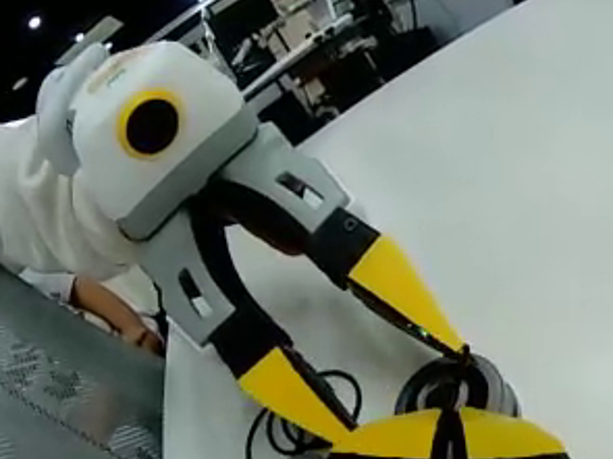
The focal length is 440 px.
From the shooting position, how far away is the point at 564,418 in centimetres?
11.7

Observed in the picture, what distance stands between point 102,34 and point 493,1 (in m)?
4.50

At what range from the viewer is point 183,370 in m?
0.32

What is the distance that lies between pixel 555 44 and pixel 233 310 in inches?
16.35

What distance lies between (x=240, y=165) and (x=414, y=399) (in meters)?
0.12

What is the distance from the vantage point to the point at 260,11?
344.7 centimetres

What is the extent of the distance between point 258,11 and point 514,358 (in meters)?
3.83

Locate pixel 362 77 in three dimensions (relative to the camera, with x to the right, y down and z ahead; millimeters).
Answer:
(414, -1215, 3382)

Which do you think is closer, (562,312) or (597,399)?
(597,399)

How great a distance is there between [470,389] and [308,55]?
0.67 metres

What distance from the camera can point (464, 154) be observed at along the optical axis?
30.4 cm

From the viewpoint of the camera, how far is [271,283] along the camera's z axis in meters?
0.34

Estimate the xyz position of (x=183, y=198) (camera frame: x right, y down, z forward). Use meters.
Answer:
(-0.056, -0.013, 0.193)

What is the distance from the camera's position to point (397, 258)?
149mm

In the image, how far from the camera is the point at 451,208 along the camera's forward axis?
25.9 centimetres

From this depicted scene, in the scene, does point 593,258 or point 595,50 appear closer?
point 593,258

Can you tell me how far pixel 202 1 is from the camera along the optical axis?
188.44 inches

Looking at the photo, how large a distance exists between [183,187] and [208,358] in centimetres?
16.3

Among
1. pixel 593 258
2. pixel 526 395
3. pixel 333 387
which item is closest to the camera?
pixel 526 395

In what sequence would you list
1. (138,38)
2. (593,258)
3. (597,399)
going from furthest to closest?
(138,38) → (593,258) → (597,399)

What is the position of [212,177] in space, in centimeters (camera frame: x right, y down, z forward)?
(-4.3, -2.3, 19.7)

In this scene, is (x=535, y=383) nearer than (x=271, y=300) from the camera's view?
Yes

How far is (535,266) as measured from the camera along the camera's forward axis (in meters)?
0.18
